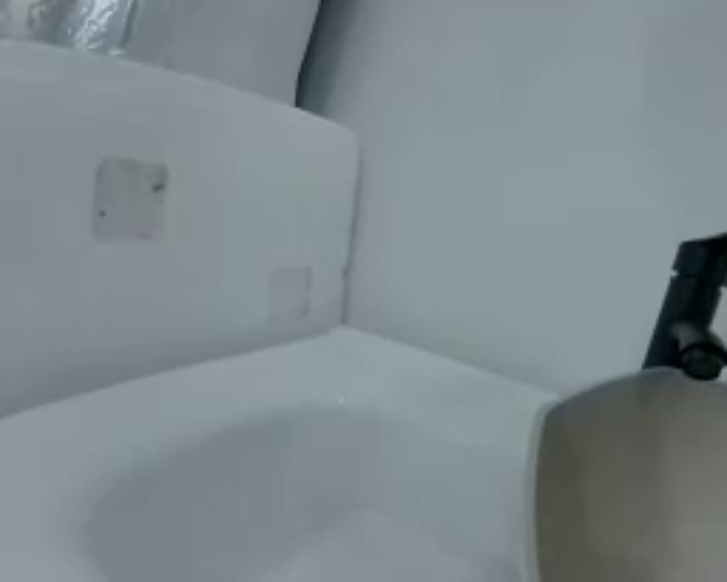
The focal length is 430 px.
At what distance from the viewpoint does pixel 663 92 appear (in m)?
0.340

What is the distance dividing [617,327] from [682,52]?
0.922ft

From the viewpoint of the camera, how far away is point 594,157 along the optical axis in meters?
0.379

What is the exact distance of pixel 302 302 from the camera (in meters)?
0.520

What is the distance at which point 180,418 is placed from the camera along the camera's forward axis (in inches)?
12.02

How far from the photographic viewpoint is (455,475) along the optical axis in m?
0.300

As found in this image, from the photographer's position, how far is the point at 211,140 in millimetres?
416

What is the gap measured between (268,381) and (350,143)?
0.293 meters

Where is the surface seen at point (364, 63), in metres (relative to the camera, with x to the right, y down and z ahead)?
(-0.014, -0.276, 0.551)

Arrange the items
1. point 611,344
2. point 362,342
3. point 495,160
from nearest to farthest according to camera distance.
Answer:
point 611,344 → point 495,160 → point 362,342

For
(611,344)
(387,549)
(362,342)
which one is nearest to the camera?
(387,549)

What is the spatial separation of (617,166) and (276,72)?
1.241ft

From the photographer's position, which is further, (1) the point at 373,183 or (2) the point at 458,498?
(1) the point at 373,183

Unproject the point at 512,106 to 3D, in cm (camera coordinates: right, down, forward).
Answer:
(13.7, -19.6, 43.4)

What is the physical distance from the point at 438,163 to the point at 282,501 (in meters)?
0.366

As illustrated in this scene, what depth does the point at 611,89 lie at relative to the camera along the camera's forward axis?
37.1 cm

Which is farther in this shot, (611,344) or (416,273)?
(416,273)

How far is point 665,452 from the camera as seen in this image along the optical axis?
0.181 metres

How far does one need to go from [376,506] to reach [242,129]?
355 millimetres

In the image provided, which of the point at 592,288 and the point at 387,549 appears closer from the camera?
the point at 387,549

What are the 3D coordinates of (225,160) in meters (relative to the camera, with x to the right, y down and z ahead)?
(-0.127, -0.119, 0.430)

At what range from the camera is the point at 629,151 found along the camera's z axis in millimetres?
359

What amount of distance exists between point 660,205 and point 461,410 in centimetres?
26.4
